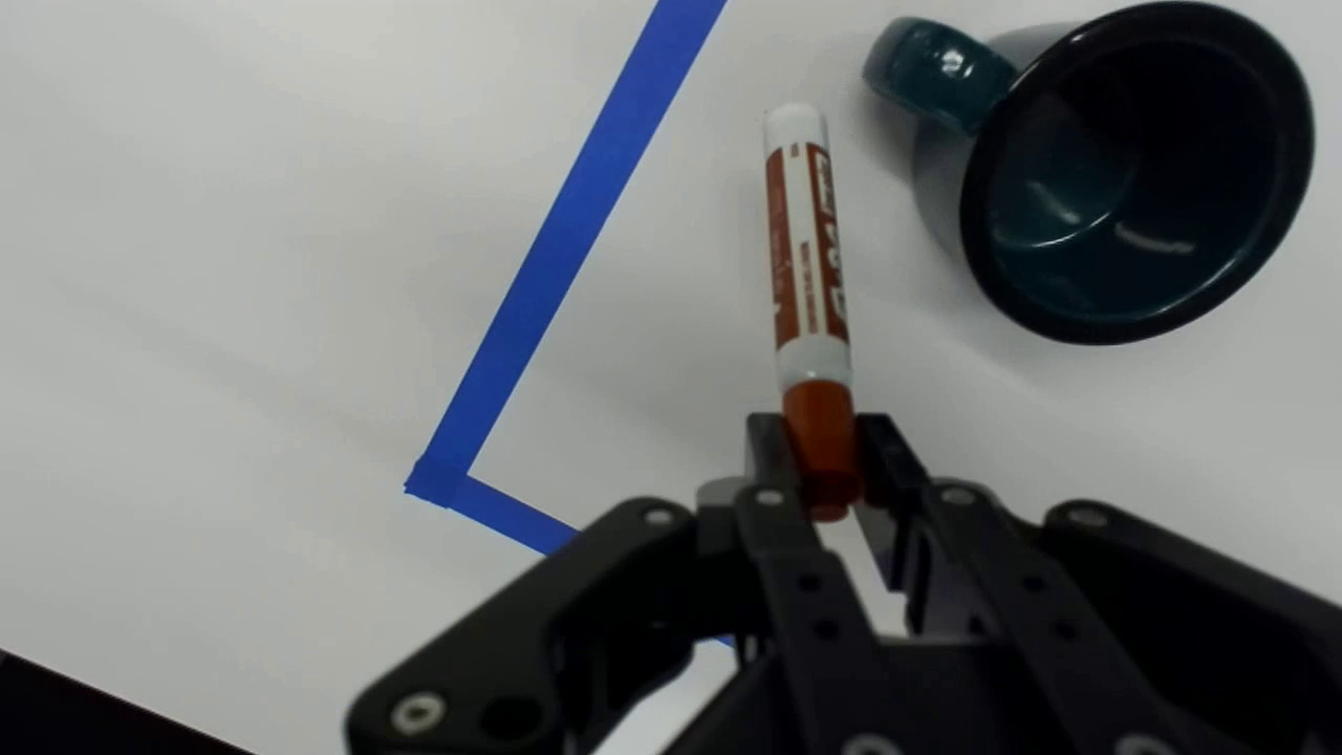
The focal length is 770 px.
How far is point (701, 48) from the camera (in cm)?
30.9
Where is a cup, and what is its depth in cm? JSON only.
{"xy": [1116, 139], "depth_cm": 29.7}
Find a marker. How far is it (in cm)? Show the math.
Pixel: (808, 313)
Endpoints: (774, 315), (844, 309)
Apparent size = sqrt((844 - 774)^2 + (315 - 309)^2) = 70 px
Physical size ≈ 1.7 cm
Depth = focal length * physical size / apparent size = 770 * 1.7 / 70 = 18.7 cm
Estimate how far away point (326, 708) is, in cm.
47.5
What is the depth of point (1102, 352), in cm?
35.0
